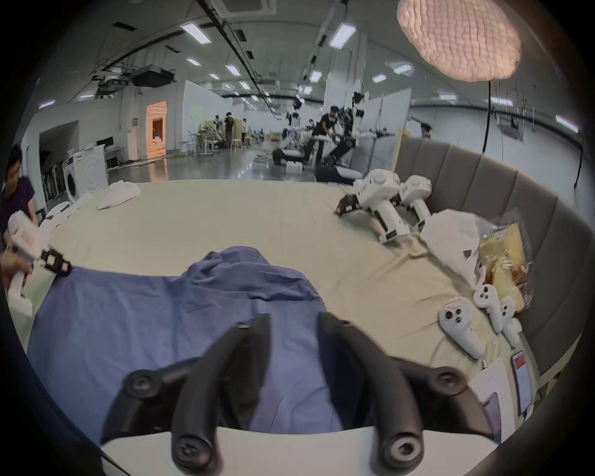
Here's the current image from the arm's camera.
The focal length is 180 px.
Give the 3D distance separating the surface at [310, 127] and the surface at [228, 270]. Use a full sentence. The distance from the surface at [310, 127] to the surface at [228, 270] is 3.98 metres.
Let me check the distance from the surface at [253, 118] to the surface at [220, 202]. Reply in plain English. Straight-line distance, the surface at [253, 118] to the surface at [220, 202]: 6.68 metres.
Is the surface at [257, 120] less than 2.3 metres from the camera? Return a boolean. false
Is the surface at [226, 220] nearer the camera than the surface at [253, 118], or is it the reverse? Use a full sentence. Comparing the surface at [226, 220] and the surface at [253, 118], the smaller distance from the camera belongs to the surface at [226, 220].
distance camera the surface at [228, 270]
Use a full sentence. The estimated depth of the surface at [228, 270] from the camera is 0.24 metres.
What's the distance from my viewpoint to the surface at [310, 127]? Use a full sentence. Relative to the camera, the surface at [310, 127] sits at a depth of 3.34 metres.
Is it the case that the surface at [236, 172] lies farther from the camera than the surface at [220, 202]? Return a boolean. true
